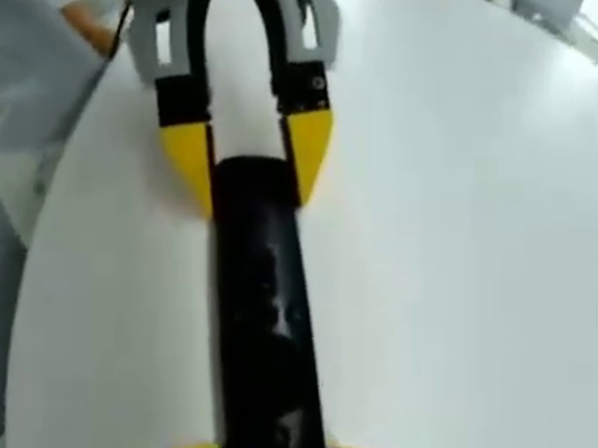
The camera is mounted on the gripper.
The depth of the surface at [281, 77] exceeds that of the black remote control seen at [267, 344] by 21 millimeters.
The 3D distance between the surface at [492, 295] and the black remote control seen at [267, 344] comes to 122 millimeters.
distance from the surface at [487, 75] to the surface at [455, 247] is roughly 243 millimeters
